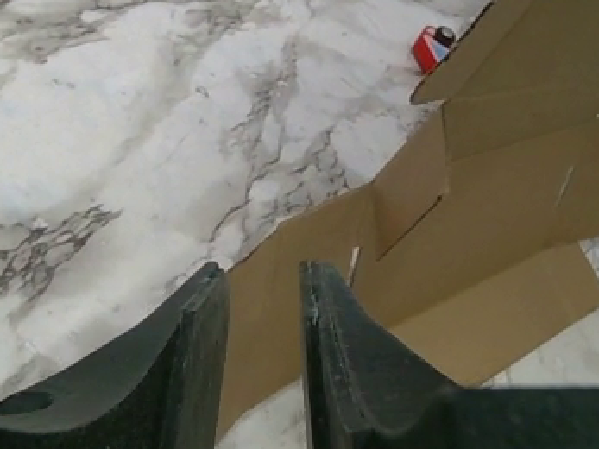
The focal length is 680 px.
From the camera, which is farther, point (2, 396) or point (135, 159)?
point (135, 159)

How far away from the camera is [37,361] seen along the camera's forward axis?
270 mm

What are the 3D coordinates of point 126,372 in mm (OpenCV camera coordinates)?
(-22, 19, 86)

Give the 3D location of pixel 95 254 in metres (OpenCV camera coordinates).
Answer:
(-0.092, 0.013, 0.307)

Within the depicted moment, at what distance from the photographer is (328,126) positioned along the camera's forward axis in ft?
1.379

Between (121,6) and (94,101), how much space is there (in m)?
0.084

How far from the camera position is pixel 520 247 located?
0.379m

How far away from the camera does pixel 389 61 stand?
1.595ft

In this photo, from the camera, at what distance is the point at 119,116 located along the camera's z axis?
356 mm

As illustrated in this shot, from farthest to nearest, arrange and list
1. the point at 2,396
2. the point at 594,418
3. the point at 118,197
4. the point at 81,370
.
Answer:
1. the point at 118,197
2. the point at 2,396
3. the point at 81,370
4. the point at 594,418

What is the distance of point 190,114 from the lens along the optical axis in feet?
1.240

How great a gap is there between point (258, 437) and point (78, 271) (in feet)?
0.347

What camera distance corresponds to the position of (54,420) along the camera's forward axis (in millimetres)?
66

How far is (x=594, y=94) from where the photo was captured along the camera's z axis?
0.948 feet

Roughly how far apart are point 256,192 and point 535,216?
15.0 cm

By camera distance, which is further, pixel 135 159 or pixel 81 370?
pixel 135 159

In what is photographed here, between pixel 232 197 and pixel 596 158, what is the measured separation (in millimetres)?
192

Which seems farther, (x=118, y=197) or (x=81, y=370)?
(x=118, y=197)

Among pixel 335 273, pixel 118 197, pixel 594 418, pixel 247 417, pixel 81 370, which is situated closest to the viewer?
pixel 594 418

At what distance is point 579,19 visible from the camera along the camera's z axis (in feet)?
0.699

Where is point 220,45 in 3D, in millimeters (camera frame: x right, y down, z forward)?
(-50, -113, 421)

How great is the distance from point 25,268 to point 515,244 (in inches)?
9.77
